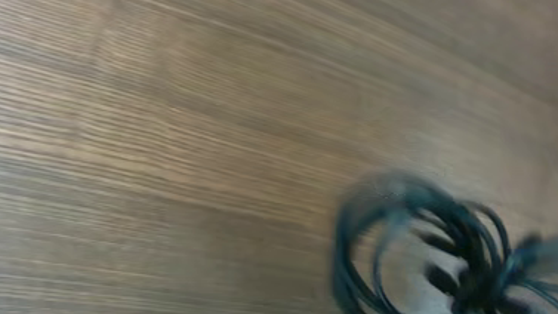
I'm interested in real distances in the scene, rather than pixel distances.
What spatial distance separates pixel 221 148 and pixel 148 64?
6.3cm

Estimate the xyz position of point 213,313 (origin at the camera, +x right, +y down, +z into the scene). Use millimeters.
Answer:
(-39, 94, 282)

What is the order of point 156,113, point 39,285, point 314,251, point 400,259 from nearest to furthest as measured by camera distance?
point 39,285 < point 156,113 < point 314,251 < point 400,259

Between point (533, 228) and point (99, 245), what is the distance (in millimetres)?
355

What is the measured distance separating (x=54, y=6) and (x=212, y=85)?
9.3 centimetres

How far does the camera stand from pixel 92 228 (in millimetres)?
253

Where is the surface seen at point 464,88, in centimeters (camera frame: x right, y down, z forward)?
(14.4, -5.3, 38.1)

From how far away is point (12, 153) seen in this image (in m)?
0.238

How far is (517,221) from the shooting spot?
0.405m

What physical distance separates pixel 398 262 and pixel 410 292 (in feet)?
0.084

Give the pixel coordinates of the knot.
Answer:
(480, 288)

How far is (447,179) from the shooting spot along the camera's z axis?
37.1 cm

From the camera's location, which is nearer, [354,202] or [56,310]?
[56,310]

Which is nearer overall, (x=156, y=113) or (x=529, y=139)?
(x=156, y=113)

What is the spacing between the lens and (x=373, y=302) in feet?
1.100

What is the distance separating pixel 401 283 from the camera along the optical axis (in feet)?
1.139

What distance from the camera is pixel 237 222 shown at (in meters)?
0.291

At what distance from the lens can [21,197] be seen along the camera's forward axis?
0.238 m
